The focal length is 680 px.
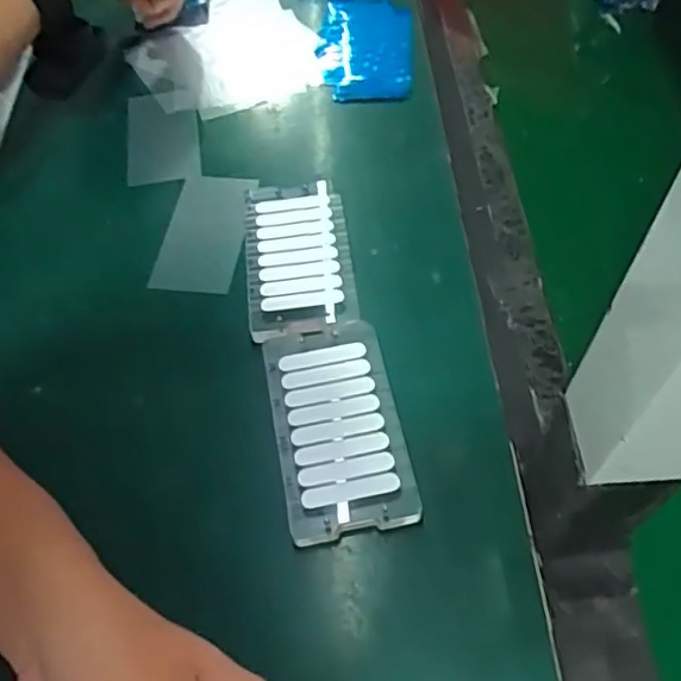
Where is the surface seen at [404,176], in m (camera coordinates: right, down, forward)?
(0.046, -0.118, 0.492)

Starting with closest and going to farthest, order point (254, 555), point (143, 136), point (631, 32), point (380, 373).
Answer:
point (254, 555), point (380, 373), point (143, 136), point (631, 32)

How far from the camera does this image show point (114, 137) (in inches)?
20.63

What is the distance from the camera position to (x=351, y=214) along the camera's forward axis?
1.548 ft

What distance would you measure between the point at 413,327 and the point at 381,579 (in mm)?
151

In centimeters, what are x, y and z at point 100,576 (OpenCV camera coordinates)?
(-9.6, 9.5, 27.4)

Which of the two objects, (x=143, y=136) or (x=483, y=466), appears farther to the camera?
(x=143, y=136)

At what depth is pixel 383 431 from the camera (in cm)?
36.8

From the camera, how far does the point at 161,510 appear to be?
369 mm

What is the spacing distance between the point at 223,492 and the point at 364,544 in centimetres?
8.3

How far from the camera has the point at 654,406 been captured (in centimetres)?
21.0

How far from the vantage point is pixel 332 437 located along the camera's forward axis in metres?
0.37

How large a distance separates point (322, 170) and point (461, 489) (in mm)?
259

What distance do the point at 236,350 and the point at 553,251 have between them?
423 millimetres

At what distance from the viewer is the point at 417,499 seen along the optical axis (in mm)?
345

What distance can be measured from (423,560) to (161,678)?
0.485ft

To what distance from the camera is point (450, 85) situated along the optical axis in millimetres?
525

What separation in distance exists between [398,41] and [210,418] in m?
0.36

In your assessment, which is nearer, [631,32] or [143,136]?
[143,136]

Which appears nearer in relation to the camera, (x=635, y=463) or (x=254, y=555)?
(x=635, y=463)

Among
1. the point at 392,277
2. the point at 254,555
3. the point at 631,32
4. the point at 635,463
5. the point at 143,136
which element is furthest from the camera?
the point at 631,32

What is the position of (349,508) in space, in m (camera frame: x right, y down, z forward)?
(0.005, 0.086, 0.348)

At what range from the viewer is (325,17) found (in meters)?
0.57
